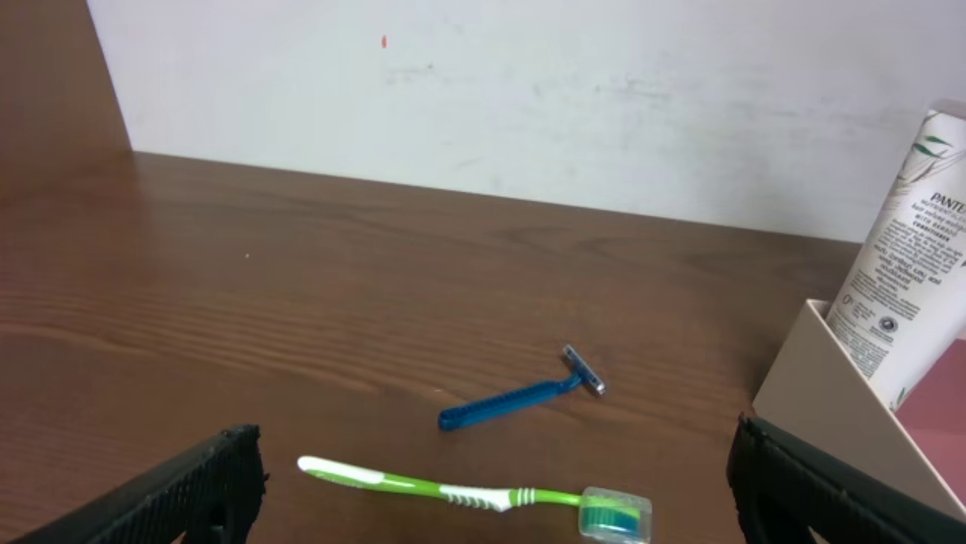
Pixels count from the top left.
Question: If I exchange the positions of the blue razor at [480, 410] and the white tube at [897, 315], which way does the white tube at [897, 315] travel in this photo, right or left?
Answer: left

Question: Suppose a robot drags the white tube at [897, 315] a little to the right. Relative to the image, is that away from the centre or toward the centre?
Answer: away from the centre

